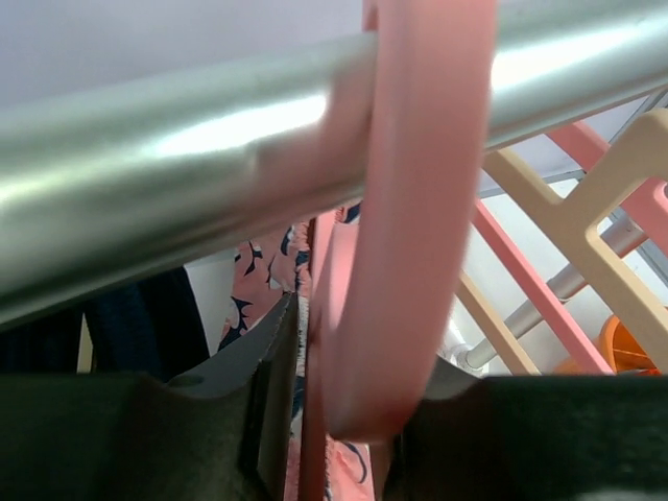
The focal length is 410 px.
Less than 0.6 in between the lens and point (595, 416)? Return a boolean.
false
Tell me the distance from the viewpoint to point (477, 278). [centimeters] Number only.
66.2
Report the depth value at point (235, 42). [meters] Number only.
0.381
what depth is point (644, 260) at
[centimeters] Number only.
72.7
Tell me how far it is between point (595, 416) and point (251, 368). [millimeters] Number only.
64
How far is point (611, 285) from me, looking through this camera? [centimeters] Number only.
16.4
